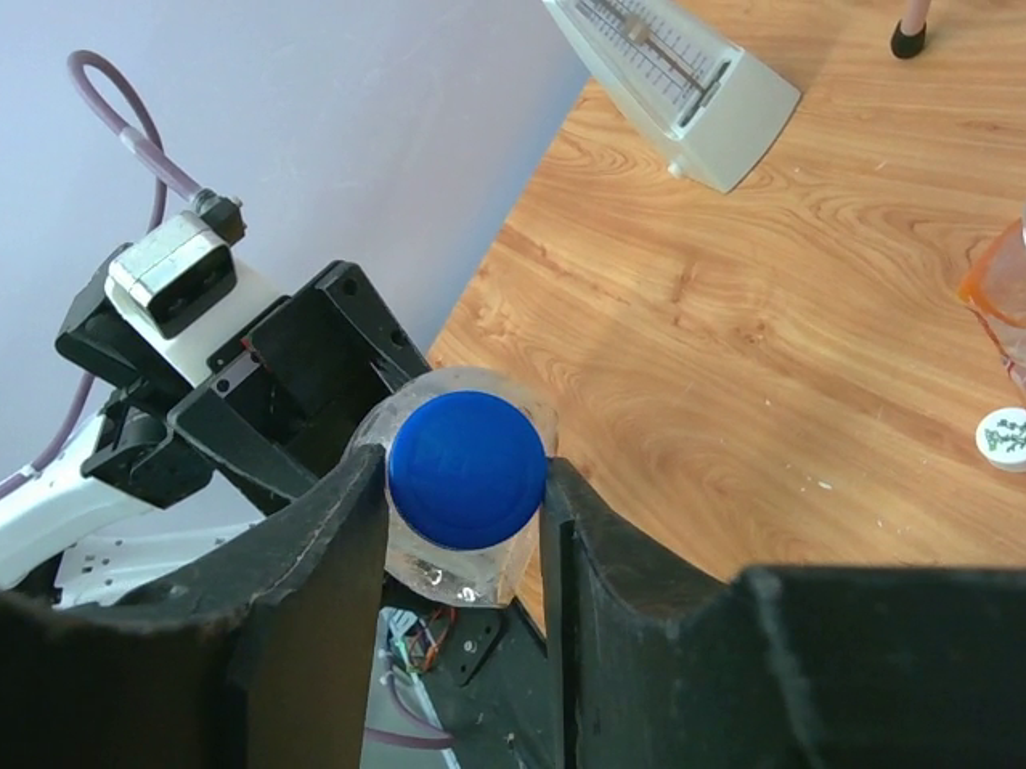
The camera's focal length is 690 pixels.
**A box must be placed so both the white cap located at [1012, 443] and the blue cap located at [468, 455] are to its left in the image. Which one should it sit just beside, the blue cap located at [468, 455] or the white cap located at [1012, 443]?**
the white cap

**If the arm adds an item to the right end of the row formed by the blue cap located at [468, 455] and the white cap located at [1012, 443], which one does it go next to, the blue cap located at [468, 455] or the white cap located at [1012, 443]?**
the white cap

